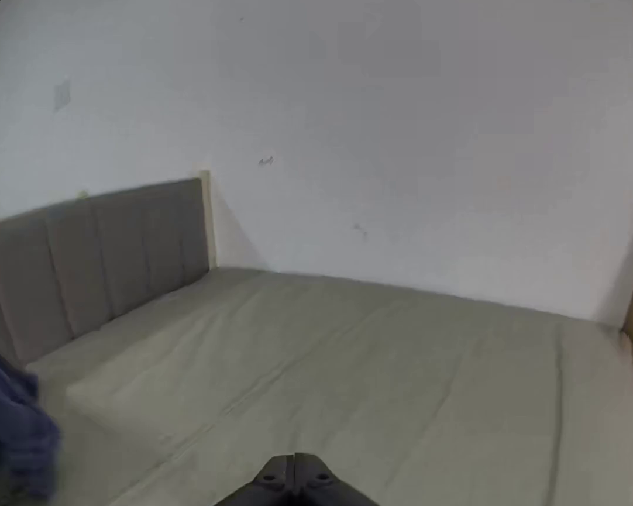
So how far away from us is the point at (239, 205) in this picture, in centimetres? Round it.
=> 123 cm
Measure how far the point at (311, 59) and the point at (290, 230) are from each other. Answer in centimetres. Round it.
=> 59 cm
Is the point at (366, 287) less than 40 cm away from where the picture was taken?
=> no
